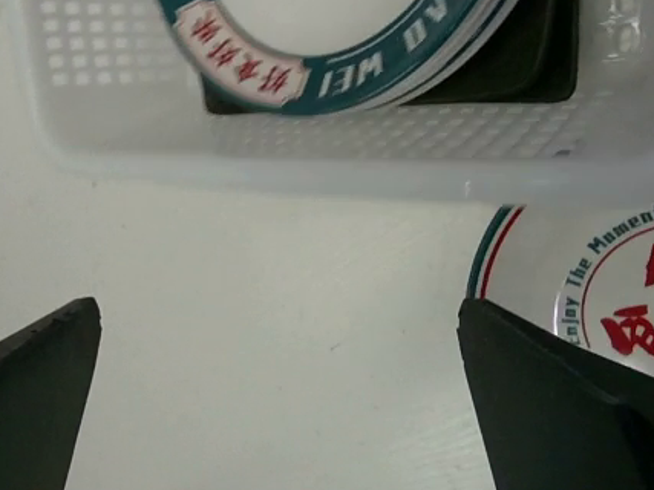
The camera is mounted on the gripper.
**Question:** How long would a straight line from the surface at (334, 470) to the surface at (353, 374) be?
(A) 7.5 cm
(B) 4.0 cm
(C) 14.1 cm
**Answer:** (A)

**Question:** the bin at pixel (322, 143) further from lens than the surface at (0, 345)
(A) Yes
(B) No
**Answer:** (A)

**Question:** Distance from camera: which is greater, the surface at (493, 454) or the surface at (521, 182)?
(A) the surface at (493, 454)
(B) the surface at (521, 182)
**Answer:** (B)

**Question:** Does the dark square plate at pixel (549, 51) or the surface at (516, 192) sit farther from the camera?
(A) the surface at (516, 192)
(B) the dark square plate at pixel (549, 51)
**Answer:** (B)

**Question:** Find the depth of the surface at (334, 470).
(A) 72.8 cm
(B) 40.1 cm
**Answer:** (B)

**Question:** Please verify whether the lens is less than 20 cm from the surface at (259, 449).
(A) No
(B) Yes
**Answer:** (A)

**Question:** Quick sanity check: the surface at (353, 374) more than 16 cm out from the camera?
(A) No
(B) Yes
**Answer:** (B)

